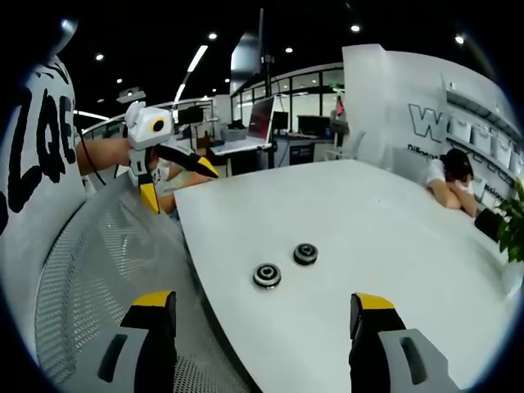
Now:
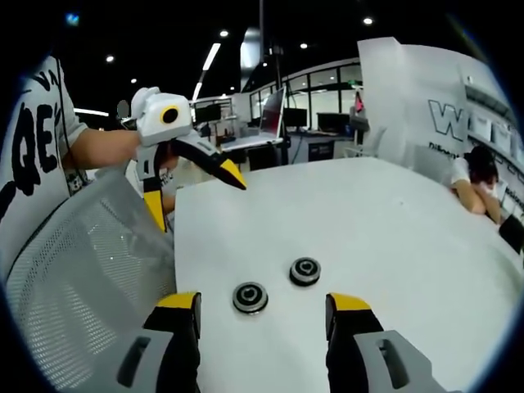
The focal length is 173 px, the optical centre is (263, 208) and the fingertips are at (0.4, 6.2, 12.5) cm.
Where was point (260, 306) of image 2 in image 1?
[276, 281]
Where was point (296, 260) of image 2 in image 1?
[298, 245]
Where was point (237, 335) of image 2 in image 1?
[257, 308]
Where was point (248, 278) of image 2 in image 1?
[263, 260]
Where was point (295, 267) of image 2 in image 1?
[298, 250]
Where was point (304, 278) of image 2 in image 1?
[305, 258]
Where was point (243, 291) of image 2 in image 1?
[262, 270]
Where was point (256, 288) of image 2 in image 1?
[272, 267]
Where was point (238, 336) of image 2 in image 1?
[258, 308]
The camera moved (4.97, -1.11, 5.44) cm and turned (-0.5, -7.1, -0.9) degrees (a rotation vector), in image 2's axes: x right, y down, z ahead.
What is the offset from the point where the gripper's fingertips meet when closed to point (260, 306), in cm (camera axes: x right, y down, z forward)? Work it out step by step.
Same point in image 1: (276, 281)
Lens distortion: significant, but it mostly cancels in the depth
Corrected for the turn = (276, 281) rotated by (0.5, 7.1, 0.9) degrees = (297, 281)
Shift in x = 297 - 260 = 37 px
Pixels from centre = 297 - 263 = 34 px
Depth = (focal length * move right - pixels from centre * move ahead) / shift = (173 * 4.97 - 34 * 5.44) / 37 = (859.81 - 184.96) / 37 = 674.85 / 37 = 18.2 cm
Right of the camera: about -0.4 cm
Down from the camera: about 11.6 cm
Offset = (right, down, depth) - fingertips = (-0.4, 11.6, 18.2) - (0.4, 6.2, 12.5) = (-0.8, 5.4, 5.7) cm
Between the fingers? no
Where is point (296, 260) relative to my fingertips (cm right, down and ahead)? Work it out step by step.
Same point in image 1: (298, 245)
Lens distortion: small
Corrected for the turn = (298, 245) rotated by (0.5, 7.1, 0.9) degrees = (320, 245)
Shift in x = 320 - 296 = 24 px
Pixels from centre = 320 - 263 = 57 px
Depth = (focal length * move right - pixels from centre * move ahead) / shift = (173 * 4.97 - 57 * 5.44) / 24 = (859.81 - 310.08) / 24 = 549.73 / 24 = 22.9 cm
Right of the camera: about 4.6 cm
Down from the camera: about 7.3 cm
Offset = (right, down, depth) - fingertips = (4.6, 7.3, 22.9) - (0.4, 6.2, 12.5) = (4.2, 1.1, 10.4) cm
Between the fingers? no
